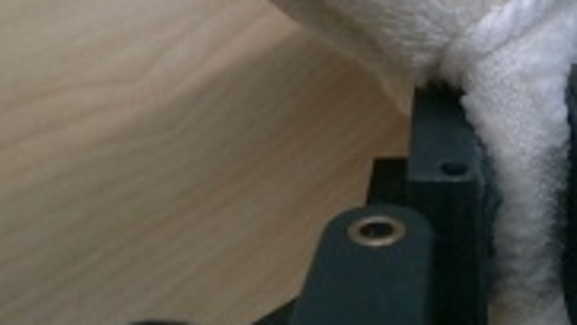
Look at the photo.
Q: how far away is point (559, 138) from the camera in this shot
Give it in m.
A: 0.089
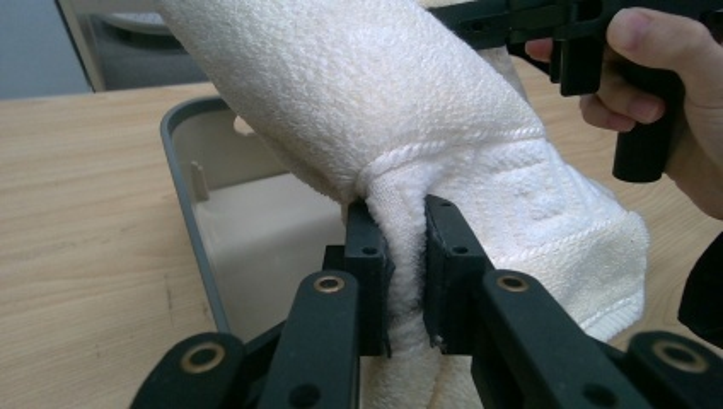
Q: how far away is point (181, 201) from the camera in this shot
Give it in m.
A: 0.207
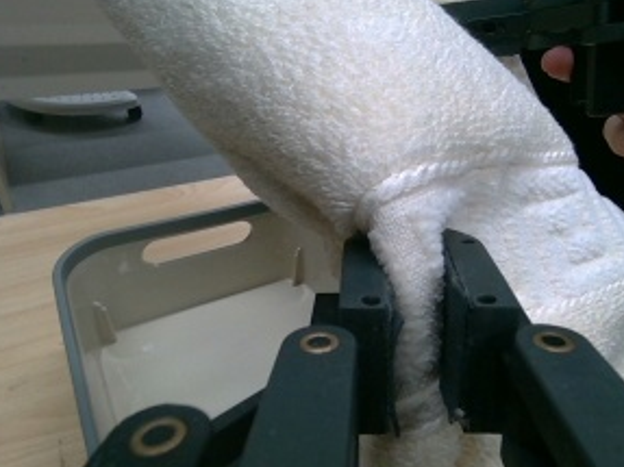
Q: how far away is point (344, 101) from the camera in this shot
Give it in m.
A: 0.096
